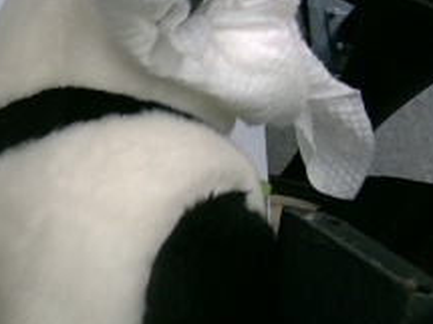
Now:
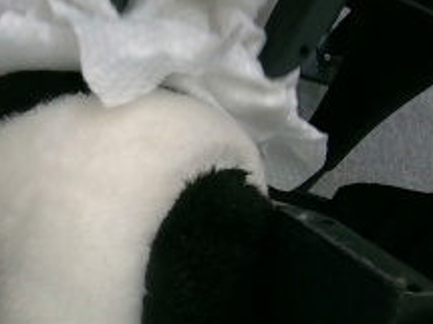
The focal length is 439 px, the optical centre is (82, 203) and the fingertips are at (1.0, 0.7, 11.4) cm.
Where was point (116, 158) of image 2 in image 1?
[122, 184]
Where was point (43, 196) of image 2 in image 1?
[54, 218]
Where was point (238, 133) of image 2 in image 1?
[236, 156]
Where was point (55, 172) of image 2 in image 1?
[66, 196]
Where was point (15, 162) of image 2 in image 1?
[30, 186]
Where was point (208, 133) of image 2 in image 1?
[206, 159]
